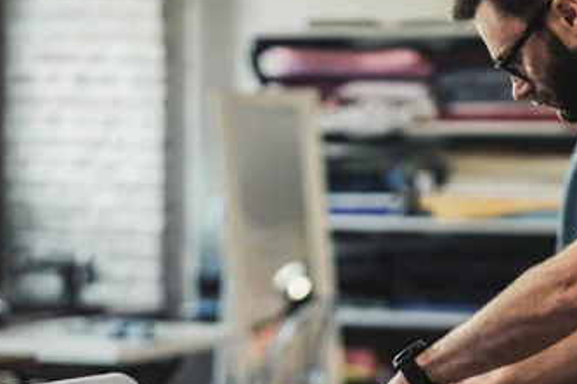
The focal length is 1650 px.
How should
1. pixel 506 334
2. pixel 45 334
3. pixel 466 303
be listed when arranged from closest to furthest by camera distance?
pixel 506 334
pixel 45 334
pixel 466 303

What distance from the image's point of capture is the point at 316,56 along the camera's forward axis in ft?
22.2

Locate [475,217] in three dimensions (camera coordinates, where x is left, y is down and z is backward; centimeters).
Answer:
(-74, 10, -651)

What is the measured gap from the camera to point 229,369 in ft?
20.4

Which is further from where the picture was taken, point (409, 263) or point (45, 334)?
point (409, 263)

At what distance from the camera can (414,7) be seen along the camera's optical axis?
23.2 feet

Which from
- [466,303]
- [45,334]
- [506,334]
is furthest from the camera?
[466,303]

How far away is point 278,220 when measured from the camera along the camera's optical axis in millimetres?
6294

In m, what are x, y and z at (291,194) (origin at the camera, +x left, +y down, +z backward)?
(-0.01, 0.01, -6.37)

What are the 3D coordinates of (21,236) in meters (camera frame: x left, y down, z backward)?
(1.16, 0.19, -7.27)

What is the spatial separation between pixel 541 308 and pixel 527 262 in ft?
14.2

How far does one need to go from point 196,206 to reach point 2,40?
1.11 metres

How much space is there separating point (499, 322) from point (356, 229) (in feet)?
14.7

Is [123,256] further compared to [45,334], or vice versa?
[123,256]

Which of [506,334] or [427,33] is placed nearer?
[506,334]

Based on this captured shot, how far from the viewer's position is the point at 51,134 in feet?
23.7

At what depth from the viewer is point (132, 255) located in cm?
716

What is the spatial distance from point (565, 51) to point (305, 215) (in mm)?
3781

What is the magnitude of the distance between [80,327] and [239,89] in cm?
200

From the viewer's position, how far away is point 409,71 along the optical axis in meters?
6.67

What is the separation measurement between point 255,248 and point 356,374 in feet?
2.74

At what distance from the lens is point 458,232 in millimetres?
6788

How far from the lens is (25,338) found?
5.38 m
